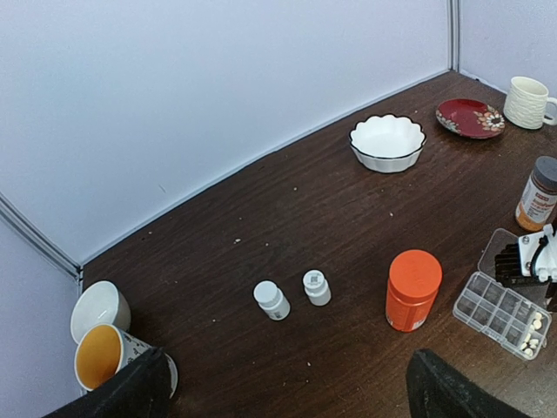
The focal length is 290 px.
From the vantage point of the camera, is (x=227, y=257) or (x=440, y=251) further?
(x=227, y=257)

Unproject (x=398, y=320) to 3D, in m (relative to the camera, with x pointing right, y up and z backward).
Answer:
(0.122, -0.112, -0.292)

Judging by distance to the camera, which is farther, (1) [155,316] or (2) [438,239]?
(1) [155,316]

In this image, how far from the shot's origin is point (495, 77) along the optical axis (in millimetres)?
619

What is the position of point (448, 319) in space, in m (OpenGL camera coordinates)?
(0.200, -0.125, -0.309)

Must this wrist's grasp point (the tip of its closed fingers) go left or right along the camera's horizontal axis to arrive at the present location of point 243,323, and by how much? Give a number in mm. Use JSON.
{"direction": "left", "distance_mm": 61}

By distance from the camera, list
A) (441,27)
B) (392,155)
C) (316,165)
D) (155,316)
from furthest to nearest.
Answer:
(441,27) > (316,165) > (392,155) > (155,316)

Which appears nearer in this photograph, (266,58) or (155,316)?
(155,316)

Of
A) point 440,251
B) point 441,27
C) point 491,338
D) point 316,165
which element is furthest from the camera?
point 441,27

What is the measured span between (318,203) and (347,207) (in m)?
0.05

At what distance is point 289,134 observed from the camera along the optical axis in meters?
0.65

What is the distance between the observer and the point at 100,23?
1.142 feet

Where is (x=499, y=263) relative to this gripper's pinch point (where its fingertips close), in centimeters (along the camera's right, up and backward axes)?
(18.2, 1.4, -11.1)

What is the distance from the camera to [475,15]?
551 mm

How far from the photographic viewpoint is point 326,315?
0.36 meters

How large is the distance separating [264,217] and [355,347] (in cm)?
26.8

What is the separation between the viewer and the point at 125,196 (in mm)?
557

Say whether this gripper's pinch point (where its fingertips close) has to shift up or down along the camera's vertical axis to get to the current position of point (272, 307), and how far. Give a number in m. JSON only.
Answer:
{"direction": "down", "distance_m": 0.056}

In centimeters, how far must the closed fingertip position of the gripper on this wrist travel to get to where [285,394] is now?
26.5

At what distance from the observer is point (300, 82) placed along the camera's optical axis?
57.8 centimetres

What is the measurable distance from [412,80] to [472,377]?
2.373 feet

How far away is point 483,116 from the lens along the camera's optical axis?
51.7 cm

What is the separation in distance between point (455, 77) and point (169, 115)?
2.413ft

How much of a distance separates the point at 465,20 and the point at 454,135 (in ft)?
1.41

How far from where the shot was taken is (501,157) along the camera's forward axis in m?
0.44

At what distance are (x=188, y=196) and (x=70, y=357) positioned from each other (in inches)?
16.63

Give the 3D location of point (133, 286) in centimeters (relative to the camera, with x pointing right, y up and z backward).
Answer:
(-28.2, -12.5, -48.0)
